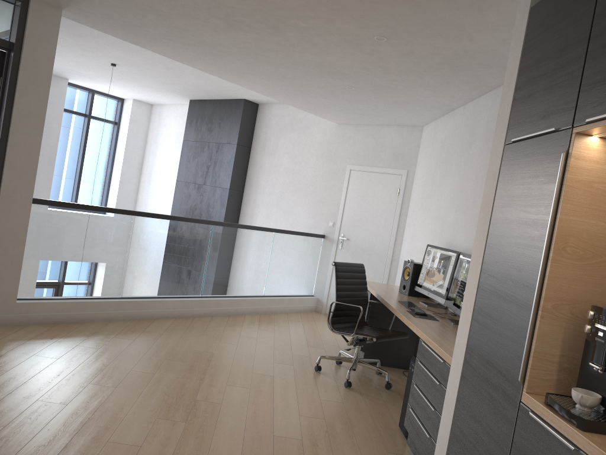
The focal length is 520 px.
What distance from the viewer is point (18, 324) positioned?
4503 millimetres

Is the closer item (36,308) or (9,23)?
(9,23)

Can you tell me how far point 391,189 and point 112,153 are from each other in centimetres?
649

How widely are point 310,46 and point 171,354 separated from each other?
9.18 ft

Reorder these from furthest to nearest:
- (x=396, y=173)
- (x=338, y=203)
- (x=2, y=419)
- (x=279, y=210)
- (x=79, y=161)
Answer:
(x=79, y=161), (x=279, y=210), (x=338, y=203), (x=396, y=173), (x=2, y=419)

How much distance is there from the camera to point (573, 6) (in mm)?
2196

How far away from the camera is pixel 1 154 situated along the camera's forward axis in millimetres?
4251

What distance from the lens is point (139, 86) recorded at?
9001 millimetres

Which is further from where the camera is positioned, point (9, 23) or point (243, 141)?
point (243, 141)

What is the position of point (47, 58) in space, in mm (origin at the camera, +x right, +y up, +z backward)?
(-2127, 1402, -4371)

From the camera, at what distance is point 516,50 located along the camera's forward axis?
268 centimetres

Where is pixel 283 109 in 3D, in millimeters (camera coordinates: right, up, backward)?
(-314, 1862, -8319)

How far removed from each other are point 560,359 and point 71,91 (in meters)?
10.2

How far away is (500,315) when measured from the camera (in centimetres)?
237

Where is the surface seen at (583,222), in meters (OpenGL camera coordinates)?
(1.09, 0.02, -2.03)

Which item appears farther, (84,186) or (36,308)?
(84,186)

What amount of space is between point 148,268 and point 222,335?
1059 millimetres

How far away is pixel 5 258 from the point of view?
4362mm

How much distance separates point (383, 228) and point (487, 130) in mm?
2587

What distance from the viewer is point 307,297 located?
741 centimetres

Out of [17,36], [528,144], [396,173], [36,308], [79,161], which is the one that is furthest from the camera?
[79,161]

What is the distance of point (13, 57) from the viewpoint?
4209mm

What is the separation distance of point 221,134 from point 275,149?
108cm
